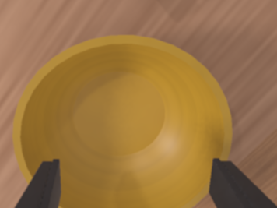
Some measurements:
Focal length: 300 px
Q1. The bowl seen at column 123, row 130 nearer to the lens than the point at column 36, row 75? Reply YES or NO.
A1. NO.

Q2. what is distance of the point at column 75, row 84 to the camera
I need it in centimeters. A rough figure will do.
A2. The point at column 75, row 84 sits about 13 centimeters away.

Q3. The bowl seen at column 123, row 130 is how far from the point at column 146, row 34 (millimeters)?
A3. They're about 46 millimeters apart.

